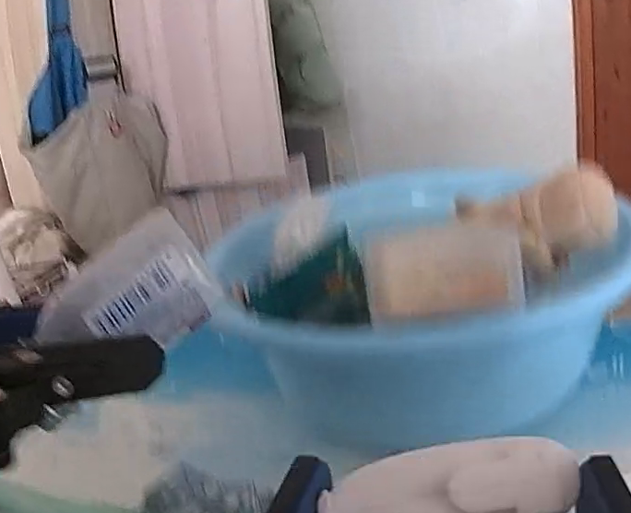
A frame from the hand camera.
Input: What's the spatial distance between the basin near (443,371) and the bottle near (138,297)? (in inches) Leave out the unit.
Output: 4.6
Input: Who's farther from the camera here, the basin near (443,371) or point (540,204)?
Output: point (540,204)
Input: How far are point (265,118) and point (540,204) from each other? (in inches) Leave out the unit.
Output: 30.8
Input: How far does the camera sit from point (500,357)? (in inches) Leave out the unit.
Output: 8.4
Input: From this vantage point, how far off is the bottle near (138,297)? (in inches) Leave out the unit.
Output: 7.3
Input: Could you check if point (265,118) is closer to the camera than 20 inches?
Output: no
